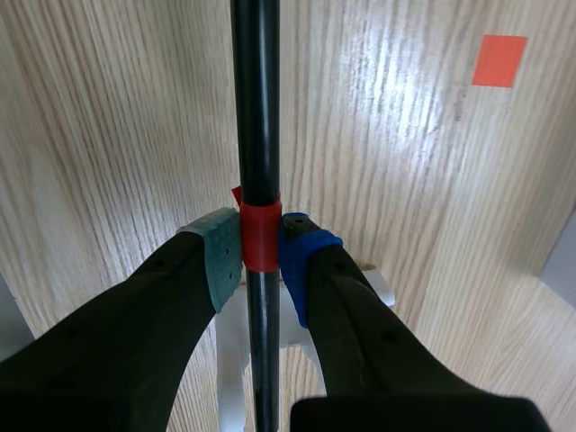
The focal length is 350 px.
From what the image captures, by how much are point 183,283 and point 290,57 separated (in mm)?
87

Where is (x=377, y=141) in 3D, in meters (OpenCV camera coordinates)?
(0.035, -0.030, 0.148)

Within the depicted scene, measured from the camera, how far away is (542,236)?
0.20 metres

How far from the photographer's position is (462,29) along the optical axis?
13.1 cm

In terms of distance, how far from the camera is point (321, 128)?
0.460ft

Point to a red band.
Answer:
[258, 236]

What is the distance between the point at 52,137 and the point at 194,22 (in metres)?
0.06

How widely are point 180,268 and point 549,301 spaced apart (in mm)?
250

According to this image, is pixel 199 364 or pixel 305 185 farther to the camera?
pixel 199 364

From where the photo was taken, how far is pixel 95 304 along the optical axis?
0.220 ft

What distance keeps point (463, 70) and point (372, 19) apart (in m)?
0.04

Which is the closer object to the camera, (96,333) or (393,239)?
(96,333)

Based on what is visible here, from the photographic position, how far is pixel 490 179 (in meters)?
0.17

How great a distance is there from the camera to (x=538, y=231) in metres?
0.19

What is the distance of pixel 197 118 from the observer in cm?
12.9

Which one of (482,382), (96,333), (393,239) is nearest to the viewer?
(96,333)

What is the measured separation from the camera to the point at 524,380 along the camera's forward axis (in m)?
0.28

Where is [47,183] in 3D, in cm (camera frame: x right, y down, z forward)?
(-9.3, -1.2, 13.1)
